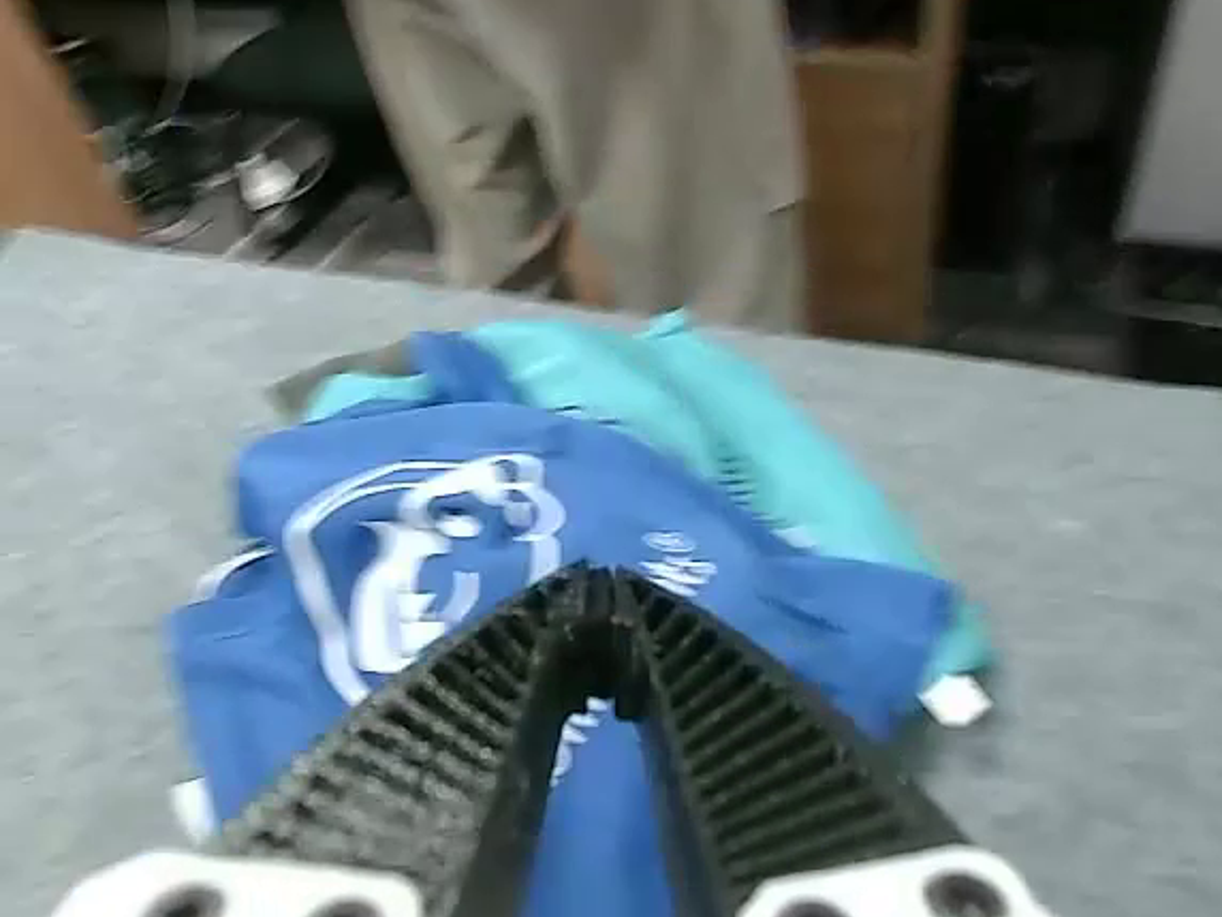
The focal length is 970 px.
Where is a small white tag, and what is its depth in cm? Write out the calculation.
Pixel: (956, 700)
Edge pixels: (936, 717), (977, 683)
Span in pixels = √((977 − 936)² + (717 − 683)²) = 53 px
Physical span ≈ 2.0 cm
Distance = focal length × physical span / span in pixels = 970 × 2.0 / 53 = 36.6 cm
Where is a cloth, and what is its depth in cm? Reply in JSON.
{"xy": [396, 522], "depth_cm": 38.0}
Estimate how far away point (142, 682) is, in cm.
42.6
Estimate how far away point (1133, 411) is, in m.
0.441
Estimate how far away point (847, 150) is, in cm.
120.8
